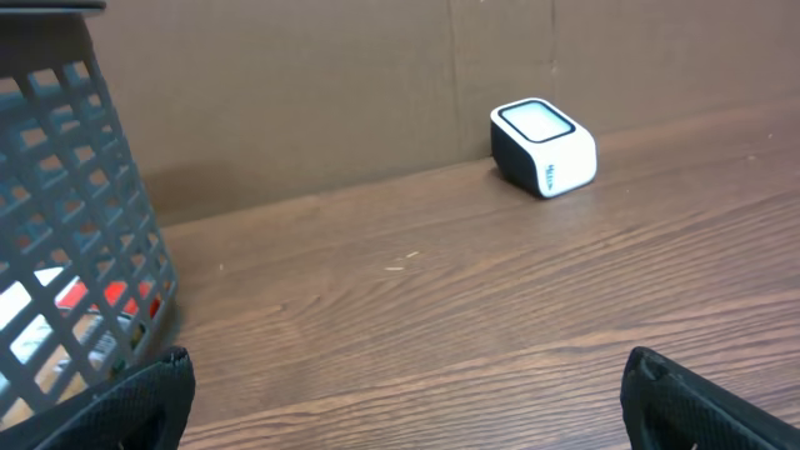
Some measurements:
Q: How wide does the scanner at (543, 148) measure? [cm] Answer in a sentence.
A: Width-wise, the scanner at (543, 148) comes in at 11.7cm.
Q: Find the distance between the basket at (75, 225) and the camera. [cm] Answer in a sentence.
A: From the lens, the basket at (75, 225) is about 26.1cm away.
